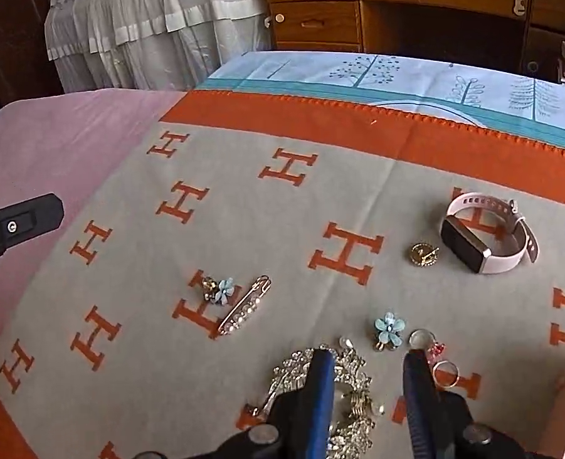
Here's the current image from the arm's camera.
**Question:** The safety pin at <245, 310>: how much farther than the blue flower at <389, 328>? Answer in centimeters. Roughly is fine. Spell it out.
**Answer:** Five centimetres.

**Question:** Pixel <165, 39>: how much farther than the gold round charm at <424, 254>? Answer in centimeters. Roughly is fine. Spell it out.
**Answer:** One hundred twelve centimetres.

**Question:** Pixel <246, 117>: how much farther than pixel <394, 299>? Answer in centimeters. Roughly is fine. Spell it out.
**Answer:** Nineteen centimetres.

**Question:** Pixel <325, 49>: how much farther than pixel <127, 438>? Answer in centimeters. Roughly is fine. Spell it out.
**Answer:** Ninety-seven centimetres.

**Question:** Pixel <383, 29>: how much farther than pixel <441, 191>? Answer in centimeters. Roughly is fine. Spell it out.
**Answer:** Eighty-three centimetres.

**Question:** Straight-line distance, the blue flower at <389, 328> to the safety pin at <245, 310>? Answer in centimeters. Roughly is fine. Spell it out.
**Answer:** Ten centimetres.

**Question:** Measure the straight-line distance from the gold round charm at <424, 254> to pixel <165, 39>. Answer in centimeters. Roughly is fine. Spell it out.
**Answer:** One hundred forty-nine centimetres.

